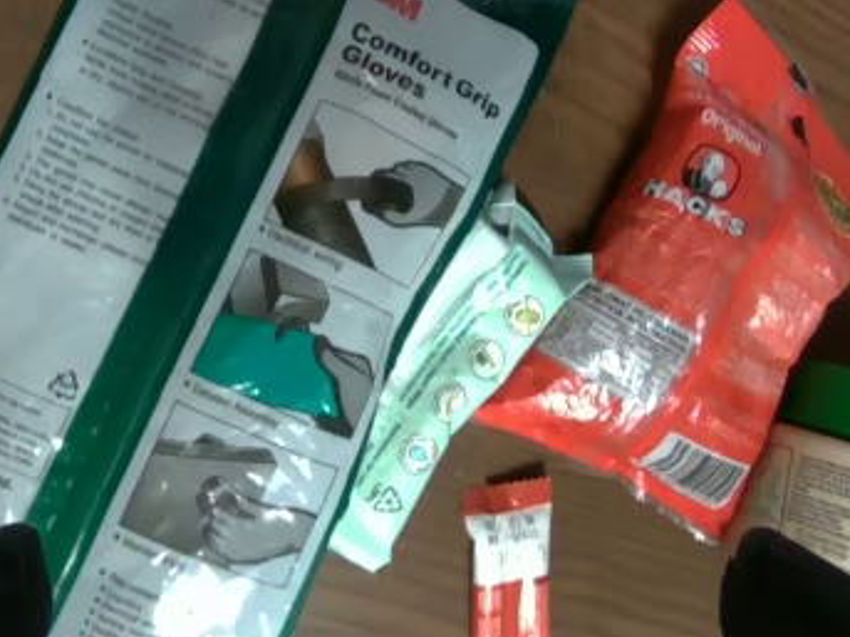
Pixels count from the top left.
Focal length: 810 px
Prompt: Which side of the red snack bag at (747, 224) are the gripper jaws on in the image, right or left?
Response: left

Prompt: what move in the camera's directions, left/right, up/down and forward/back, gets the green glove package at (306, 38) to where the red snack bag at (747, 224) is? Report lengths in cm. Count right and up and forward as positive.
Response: [14, -5, 3]

